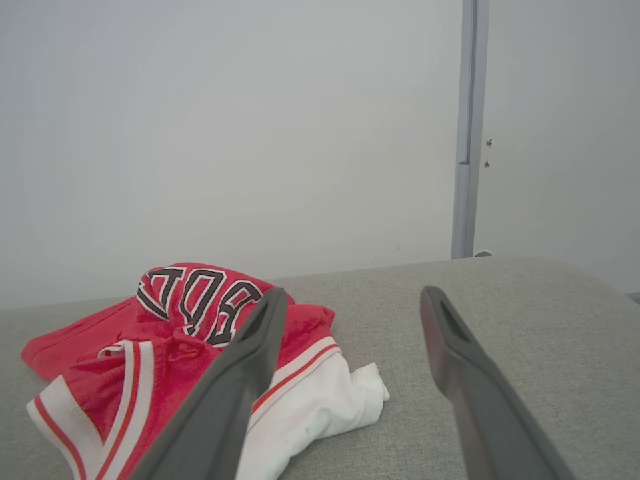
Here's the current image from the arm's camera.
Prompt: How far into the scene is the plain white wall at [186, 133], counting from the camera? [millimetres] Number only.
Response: 528

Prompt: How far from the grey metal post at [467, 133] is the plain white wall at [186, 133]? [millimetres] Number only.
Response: 472

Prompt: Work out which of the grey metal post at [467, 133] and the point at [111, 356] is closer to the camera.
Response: point at [111, 356]

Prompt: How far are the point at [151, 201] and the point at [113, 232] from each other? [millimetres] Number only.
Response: 88

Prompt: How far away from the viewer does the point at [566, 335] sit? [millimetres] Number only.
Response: 281

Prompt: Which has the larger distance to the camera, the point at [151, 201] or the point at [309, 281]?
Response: point at [151, 201]

